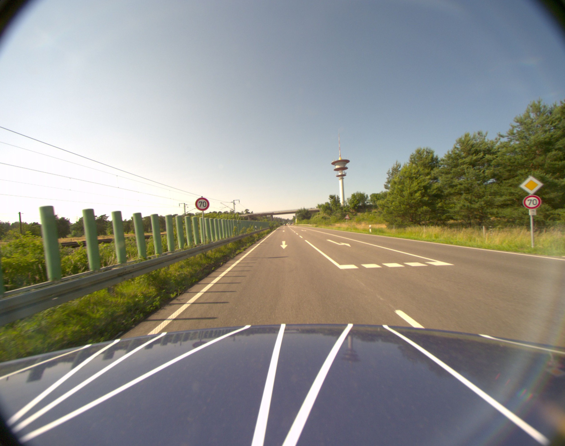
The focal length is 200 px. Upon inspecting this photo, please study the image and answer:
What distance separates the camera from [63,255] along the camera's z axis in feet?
20.0

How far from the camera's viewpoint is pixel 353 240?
16499 mm

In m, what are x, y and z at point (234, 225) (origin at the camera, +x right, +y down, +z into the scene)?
(-3.73, -0.01, 15.04)

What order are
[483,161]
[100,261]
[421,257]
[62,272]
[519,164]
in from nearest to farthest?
[62,272] < [100,261] < [421,257] < [519,164] < [483,161]

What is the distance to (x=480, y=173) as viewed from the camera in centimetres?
2218

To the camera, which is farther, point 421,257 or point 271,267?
point 421,257

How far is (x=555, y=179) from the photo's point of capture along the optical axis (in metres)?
18.0

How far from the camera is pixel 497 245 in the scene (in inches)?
430

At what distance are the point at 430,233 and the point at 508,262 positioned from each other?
9777 mm

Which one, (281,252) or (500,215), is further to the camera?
(500,215)

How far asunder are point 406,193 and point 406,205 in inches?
67.1

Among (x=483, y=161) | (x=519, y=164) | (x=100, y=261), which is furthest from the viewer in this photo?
(x=483, y=161)

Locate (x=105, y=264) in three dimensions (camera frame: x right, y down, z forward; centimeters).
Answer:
(-605, 132, 673)

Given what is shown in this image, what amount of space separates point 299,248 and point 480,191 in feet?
67.8

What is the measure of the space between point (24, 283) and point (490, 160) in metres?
31.7

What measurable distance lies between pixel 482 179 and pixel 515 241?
14318 mm

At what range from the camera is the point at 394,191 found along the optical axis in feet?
86.4

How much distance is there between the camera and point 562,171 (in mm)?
16889

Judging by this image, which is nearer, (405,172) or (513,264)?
(513,264)

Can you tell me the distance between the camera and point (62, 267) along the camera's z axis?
525 centimetres

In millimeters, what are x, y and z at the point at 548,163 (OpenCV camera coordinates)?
(21590, -5073, 16188)

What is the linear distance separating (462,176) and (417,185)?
450 cm

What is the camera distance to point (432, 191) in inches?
905
